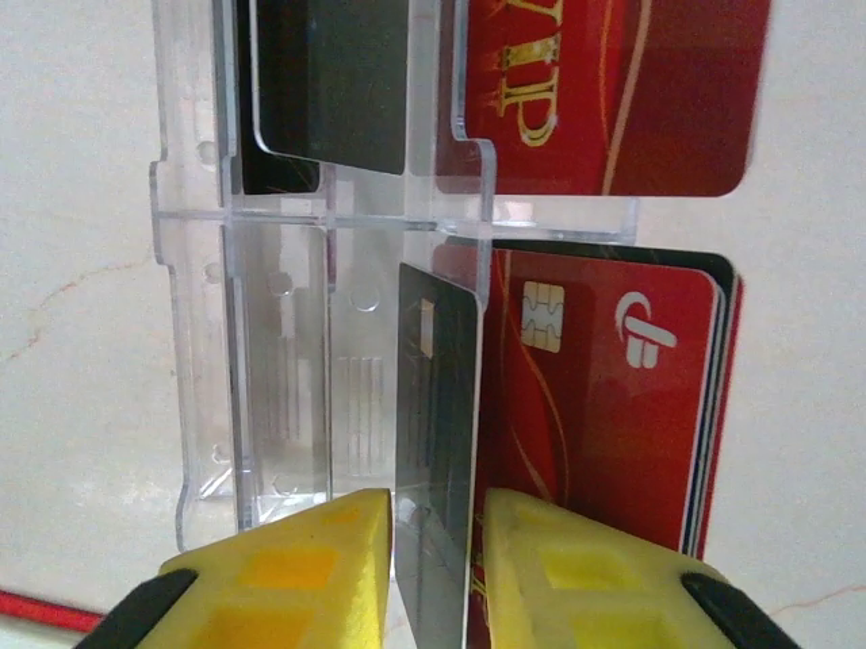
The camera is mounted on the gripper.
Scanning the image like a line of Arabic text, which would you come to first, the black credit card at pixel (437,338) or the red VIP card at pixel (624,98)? the red VIP card
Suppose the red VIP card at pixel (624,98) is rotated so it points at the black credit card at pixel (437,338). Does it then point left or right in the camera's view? left
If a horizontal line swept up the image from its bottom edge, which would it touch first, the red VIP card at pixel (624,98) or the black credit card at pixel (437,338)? the black credit card
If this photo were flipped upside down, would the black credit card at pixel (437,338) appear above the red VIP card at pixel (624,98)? yes
